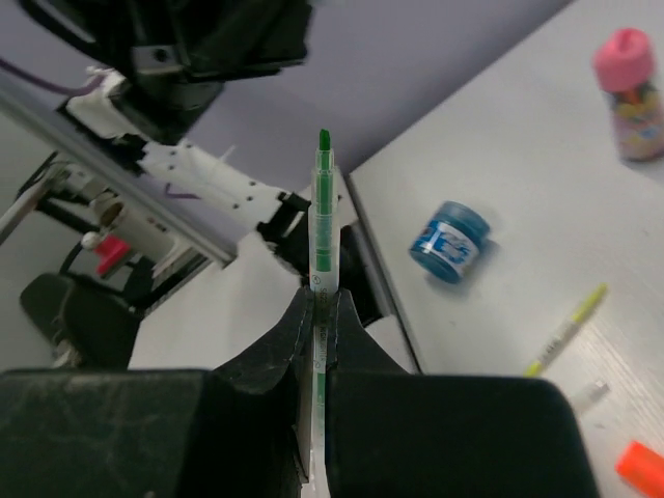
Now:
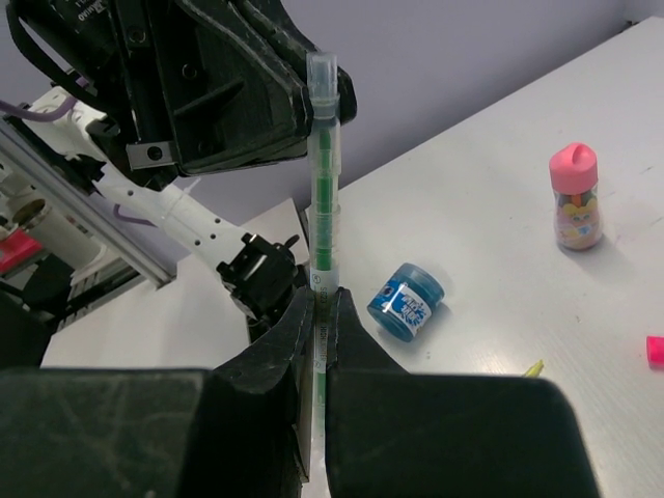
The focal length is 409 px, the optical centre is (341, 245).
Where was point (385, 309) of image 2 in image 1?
[426, 250]
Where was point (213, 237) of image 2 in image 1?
[249, 199]
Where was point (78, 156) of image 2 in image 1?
[124, 139]
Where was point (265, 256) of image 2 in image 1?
[301, 213]
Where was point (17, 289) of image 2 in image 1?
[117, 291]
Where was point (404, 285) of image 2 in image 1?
[443, 223]
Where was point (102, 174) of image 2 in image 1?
[144, 153]
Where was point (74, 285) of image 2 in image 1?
[156, 277]
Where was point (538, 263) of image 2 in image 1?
[597, 182]
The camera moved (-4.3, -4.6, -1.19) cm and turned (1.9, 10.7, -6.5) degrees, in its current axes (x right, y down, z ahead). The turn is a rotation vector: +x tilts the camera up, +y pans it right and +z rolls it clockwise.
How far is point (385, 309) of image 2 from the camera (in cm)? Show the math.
Match in image 1: (426, 250)
Lens distortion: small
Corrected for the turn = (426, 250) rotated by (-1.9, -10.7, 6.5) degrees = (347, 268)
Parallax in y = 268 - 309 = -41 px
Pixels from centre = 268 - 245 = 23 px
Depth = (focal length · move down - pixels from centre · move ahead) / parallax = (409 · (-4.6) - 23 · (-1.19)) / (-41) = (-1881.4 - (-27.37)) / (-41) = -1854.03 / (-41) = 45.2 cm
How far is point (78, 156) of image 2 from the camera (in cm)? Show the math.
Match in image 1: (124, 139)
Lens distortion: small
Corrected for the turn = (124, 139) rotated by (-1.9, -10.7, 6.5) degrees = (32, 110)
Parallax in x = 32 - 78 = -46 px
Pixels from centre = 32 - 341 = -309 px
Depth = (focal length · move right - pixels from centre · move ahead) / parallax = (409 · (-4.3) - (-309) · (-1.19)) / (-46) = (-1758.7 - 367.71) / (-46) = -2126.41 / (-46) = 46.2 cm
